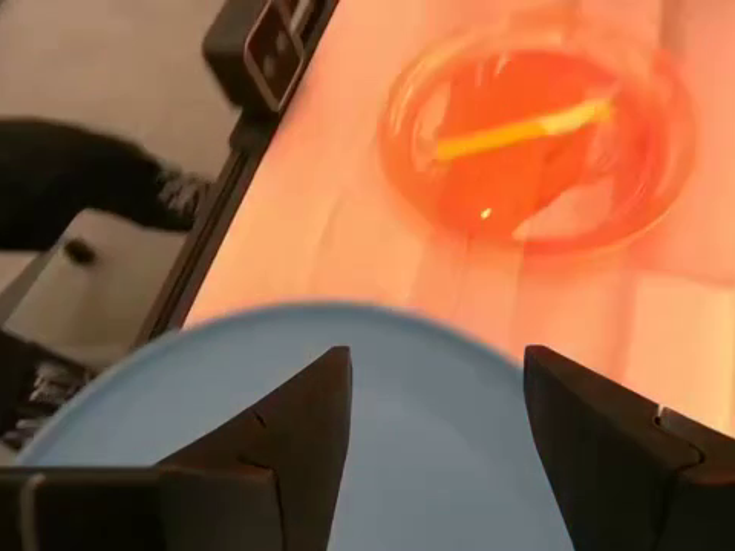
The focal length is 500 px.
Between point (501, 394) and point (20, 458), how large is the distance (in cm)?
19.6

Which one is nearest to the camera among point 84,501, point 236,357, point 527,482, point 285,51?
point 84,501

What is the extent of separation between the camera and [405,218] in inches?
9.84

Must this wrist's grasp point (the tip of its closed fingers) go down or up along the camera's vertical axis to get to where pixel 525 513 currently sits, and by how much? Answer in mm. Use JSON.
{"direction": "down", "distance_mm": 73}

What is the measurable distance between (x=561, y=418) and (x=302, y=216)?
197 mm

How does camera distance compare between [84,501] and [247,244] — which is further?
[247,244]

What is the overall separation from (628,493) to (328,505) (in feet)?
0.153

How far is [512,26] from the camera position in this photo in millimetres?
294

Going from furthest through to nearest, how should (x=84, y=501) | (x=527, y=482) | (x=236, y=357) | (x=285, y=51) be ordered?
(x=285, y=51) > (x=236, y=357) > (x=527, y=482) > (x=84, y=501)

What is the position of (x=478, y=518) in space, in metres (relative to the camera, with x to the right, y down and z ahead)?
(0.043, 0.094, 0.189)

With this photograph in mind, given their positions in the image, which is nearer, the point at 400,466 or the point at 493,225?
the point at 400,466

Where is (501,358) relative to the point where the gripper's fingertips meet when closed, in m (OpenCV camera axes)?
(0.037, 0.015, 0.091)

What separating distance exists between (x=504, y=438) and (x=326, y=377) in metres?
0.135

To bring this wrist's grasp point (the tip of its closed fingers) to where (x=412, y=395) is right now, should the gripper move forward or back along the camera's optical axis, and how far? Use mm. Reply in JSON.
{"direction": "forward", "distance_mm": 104}

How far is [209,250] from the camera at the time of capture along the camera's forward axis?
260 millimetres

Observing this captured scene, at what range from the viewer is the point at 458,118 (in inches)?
10.69

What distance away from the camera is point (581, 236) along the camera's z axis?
229 millimetres

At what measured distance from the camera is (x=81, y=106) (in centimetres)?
141.2

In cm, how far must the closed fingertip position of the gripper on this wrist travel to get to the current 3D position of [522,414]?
10.5

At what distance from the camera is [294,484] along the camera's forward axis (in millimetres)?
64

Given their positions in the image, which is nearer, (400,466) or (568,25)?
(400,466)

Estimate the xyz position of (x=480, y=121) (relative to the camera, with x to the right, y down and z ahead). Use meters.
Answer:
(0.062, -0.084, 0.268)

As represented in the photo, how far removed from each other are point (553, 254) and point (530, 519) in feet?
0.376

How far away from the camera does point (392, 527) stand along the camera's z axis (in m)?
0.193

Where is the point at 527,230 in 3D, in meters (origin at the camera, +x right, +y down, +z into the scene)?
(0.078, -0.022, 0.235)

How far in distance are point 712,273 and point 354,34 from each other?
0.245m

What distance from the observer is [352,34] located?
315mm
